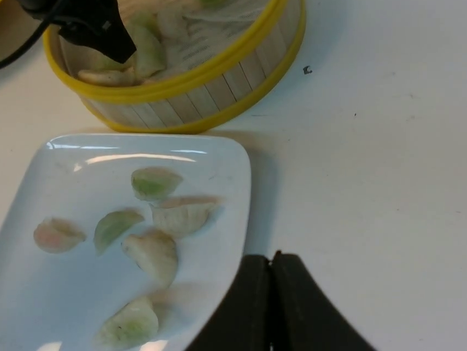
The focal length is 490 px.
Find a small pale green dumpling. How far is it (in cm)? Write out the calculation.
Position in the image: (118, 221)
Endpoints: (94, 242), (133, 211)
Size in the image = √((133 - 94)² + (242 - 211)²) = 50 px
True size ≈ 4.3 cm
Depth = focal length × true size / size in the image = 490 × 4.3 / 50 = 42.1 cm
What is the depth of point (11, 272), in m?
0.44
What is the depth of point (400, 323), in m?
0.34
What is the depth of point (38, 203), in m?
0.47
